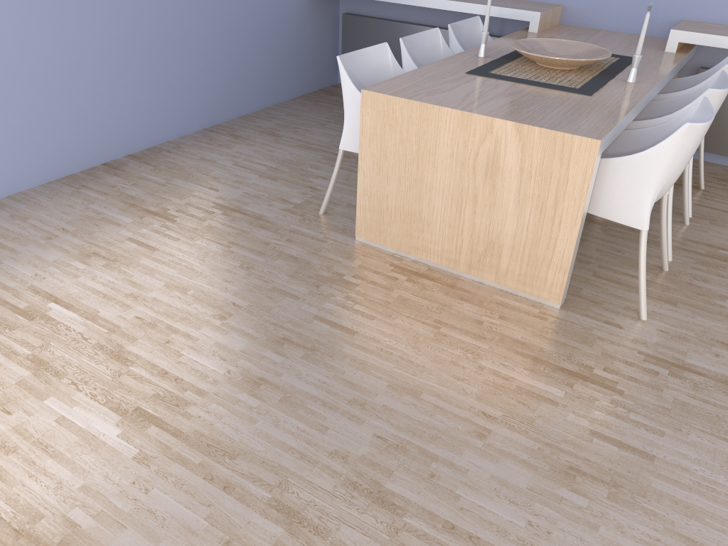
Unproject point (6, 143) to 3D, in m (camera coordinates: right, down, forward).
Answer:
(-1.80, -0.65, 3.18)

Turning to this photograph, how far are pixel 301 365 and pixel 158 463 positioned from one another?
588 millimetres

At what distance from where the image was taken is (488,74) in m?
2.97

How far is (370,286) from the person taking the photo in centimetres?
267

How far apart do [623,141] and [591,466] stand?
152cm

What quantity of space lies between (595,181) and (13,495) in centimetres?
220

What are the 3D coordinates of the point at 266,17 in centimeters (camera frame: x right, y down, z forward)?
(-70, -182, 449)

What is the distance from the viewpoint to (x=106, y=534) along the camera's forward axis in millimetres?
1605

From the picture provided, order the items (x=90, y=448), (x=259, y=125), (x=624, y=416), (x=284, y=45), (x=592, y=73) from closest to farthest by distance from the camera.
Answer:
(x=90, y=448), (x=624, y=416), (x=592, y=73), (x=259, y=125), (x=284, y=45)

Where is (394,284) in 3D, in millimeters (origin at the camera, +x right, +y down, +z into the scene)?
(132, 50, 2693)

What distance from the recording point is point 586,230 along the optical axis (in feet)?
10.6

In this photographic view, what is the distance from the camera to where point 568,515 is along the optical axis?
5.63 ft

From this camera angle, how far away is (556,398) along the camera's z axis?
2.12m

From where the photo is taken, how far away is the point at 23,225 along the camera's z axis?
9.85 feet

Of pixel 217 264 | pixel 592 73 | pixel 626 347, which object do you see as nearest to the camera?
pixel 626 347

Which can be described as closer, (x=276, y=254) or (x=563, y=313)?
(x=563, y=313)

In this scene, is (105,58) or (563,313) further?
(105,58)

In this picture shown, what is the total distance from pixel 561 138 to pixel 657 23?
92.3 inches

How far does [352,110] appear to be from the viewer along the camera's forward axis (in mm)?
2918

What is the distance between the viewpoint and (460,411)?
205 centimetres

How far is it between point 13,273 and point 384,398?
1685 millimetres

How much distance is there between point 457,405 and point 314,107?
3329 millimetres

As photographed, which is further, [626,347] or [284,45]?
[284,45]
